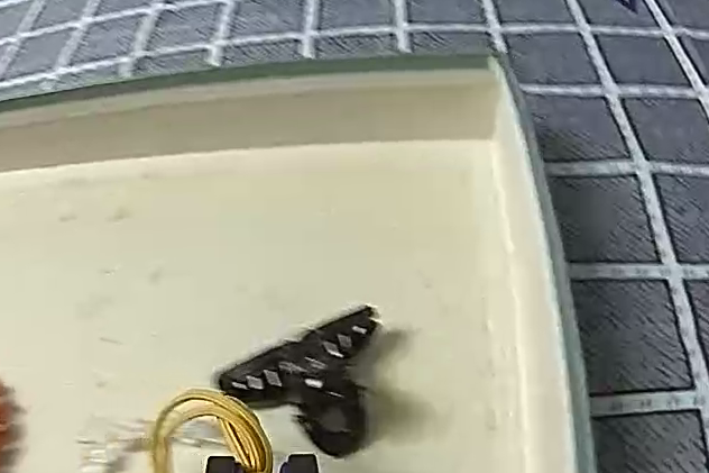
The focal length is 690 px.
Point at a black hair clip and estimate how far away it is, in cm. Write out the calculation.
Pixel: (312, 376)
Edges: (291, 339), (345, 457)
Apparent size = √((345 − 291)² + (457 − 339)²) = 130 px
Actual size ≈ 3.1 cm
Depth = focal length × actual size / apparent size = 690 × 3.1 / 130 = 16.5 cm
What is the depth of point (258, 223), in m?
0.213
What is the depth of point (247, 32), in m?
0.285
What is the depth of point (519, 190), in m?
0.177
